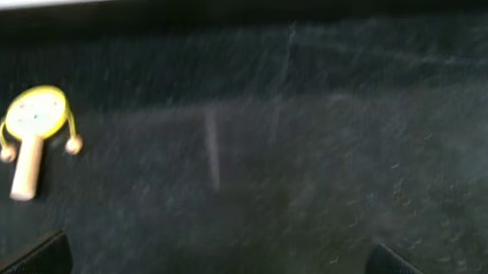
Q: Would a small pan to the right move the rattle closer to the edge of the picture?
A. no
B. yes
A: B.
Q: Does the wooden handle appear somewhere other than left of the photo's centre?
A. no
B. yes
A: A.
